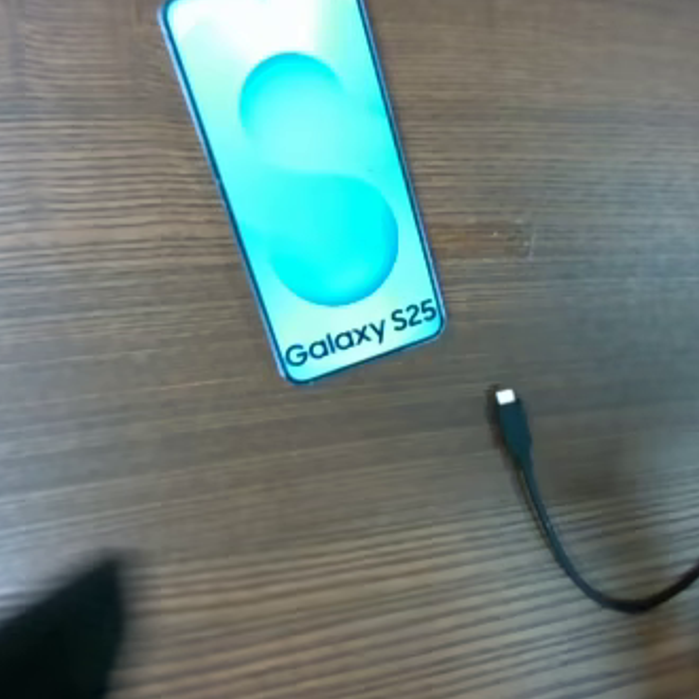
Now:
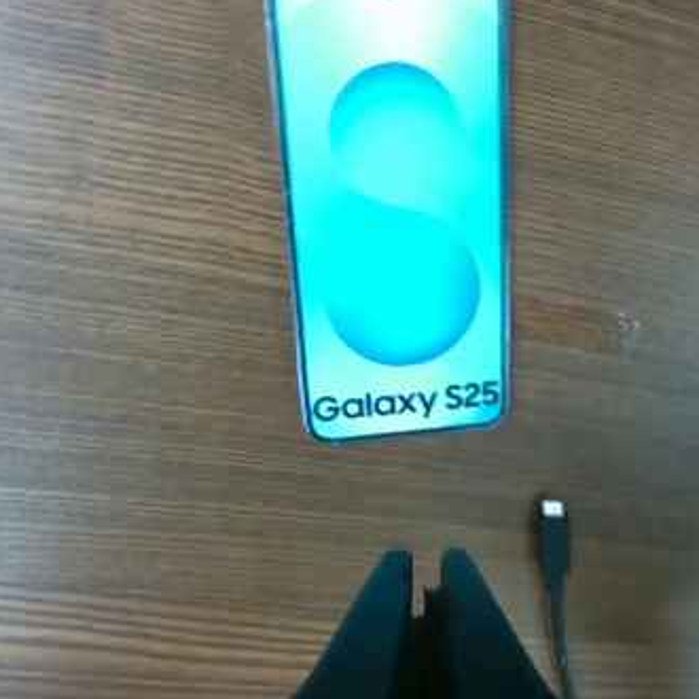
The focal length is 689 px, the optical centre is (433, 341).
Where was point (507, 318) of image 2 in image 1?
[426, 244]
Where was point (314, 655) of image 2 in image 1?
[342, 573]
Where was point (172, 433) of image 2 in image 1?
[172, 409]
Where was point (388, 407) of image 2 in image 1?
[347, 342]
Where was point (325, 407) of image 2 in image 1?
[294, 354]
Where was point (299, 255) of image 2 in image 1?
[242, 231]
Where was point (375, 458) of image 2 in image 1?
[348, 390]
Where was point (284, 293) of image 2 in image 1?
[237, 267]
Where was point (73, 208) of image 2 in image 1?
[40, 236]
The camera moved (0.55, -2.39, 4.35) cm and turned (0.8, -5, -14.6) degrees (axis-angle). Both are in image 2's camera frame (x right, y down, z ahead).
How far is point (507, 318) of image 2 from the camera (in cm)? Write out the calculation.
Same point in image 1: (426, 244)
Lens distortion: small
Without the rotation = (426, 244) rotated by (-0.8, 5, 14.6) degrees = (509, 262)
Shift in y = 262 - 318 = -56 px
Pixels from centre = 262 - 341 = -79 px
Depth = (focal length × move down - pixels from centre × move ahead) / shift = (689 × (-2.39) - (-79) × 4.35) / (-56) = (-1646.71 - (-343.65)) / (-56) = -1303.06 / (-56) = 23.3 cm
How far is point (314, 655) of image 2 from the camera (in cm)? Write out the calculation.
Same point in image 1: (342, 573)
Lens distortion: small
Without the rotation = (342, 573) rotated by (-0.8, 5, 14.6) degrees = (346, 558)
Shift in y = 558 - 655 = -97 px
Pixels from centre = 558 - 341 = 217 px
Depth = (focal length × move down - pixels from centre × move ahead) / shift = (689 × (-2.39) - 217 × 4.35) / (-97) = (-1646.71 - 943.95) / (-97) = -2590.66 / (-97) = 26.7 cm
